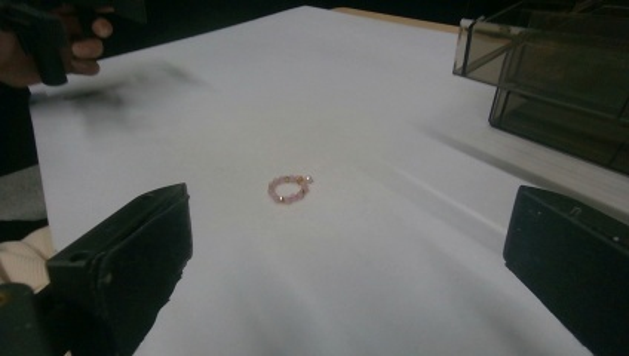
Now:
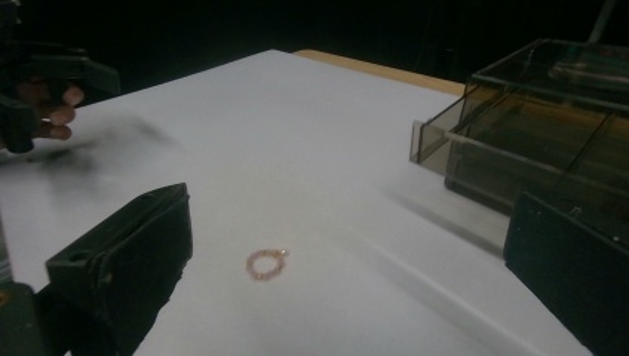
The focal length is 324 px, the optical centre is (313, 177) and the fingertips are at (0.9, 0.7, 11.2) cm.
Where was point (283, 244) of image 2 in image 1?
[307, 171]
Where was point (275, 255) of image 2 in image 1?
[298, 181]
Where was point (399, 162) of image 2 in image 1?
[438, 101]
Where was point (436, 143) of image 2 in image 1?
[486, 57]
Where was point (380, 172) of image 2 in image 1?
[416, 111]
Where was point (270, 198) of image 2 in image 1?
[297, 131]
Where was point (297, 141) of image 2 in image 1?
[328, 84]
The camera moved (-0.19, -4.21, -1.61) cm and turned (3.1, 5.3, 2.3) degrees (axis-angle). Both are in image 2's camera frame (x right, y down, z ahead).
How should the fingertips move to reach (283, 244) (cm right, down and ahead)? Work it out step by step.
Same point in image 1: (307, 171)
Lens distortion: small
Corrected for the turn = (307, 171) rotated by (-3.1, -5.3, -2.3) degrees = (277, 189)
Parallax in y = 189 - 244 = -55 px
Pixels from centre = 189 - 177 = 12 px
Depth = (focal length * move down - pixels from centre * move ahead) / parallax = (324 * (-4.21) - 12 * (-1.61)) / (-55) = (-1364.04 - (-19.32)) / (-55) = -1344.72 / (-55) = 24.4 cm
Right of the camera = (x - centre x) * depth / focal length = (283 - 313) * 24.4 / 324 = -2.3 cm
Down from the camera = (y - centre y) * depth / focal length = (244 - 177) * 24.4 / 324 = 5.0 cm
Offset = (right, down, depth) - fingertips = (-2.3, 5.0, 24.4) - (0.9, 0.7, 11.2) = (-3.2, 4.3, 13.2) cm
Between the fingers? no
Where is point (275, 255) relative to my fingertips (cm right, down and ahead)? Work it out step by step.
Same point in image 1: (298, 181)
Lens distortion: small
Corrected for the turn = (298, 181) rotated by (-3.1, -5.3, -2.3) degrees = (268, 200)
Parallax in y = 200 - 255 = -55 px
Pixels from centre = 200 - 177 = 23 px
Depth = (focal length * move down - pixels from centre * move ahead) / parallax = (324 * (-4.21) - 23 * (-1.61)) / (-55) = (-1364.04 - (-37.03)) / (-55) = -1327.01 / (-55) = 24.1 cm
Right of the camera = (x - centre x) * depth / focal length = (275 - 313) * 24.1 / 324 = -2.8 cm
Down from the camera = (y - centre y) * depth / focal length = (255 - 177) * 24.1 / 324 = 5.8 cm
Offset = (right, down, depth) - fingertips = (-2.8, 5.8, 24.1) - (0.9, 0.7, 11.2) = (-3.7, 5.1, 12.9) cm
Between the fingers? no
